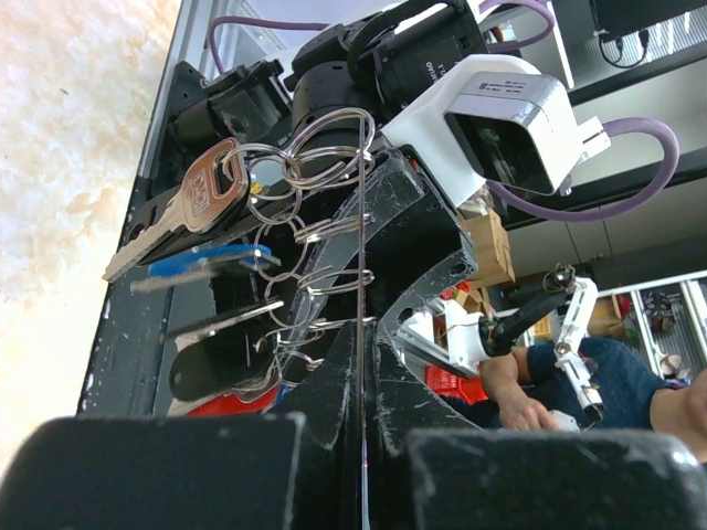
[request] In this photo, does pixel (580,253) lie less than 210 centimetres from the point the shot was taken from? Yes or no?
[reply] no
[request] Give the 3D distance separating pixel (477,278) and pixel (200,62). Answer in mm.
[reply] 3070 millimetres
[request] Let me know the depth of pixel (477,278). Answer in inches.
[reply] 136.0 inches
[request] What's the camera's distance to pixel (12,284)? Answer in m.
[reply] 0.361 metres
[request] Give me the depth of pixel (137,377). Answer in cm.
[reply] 42.9 centimetres
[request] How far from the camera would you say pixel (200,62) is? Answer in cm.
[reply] 61.0 centimetres
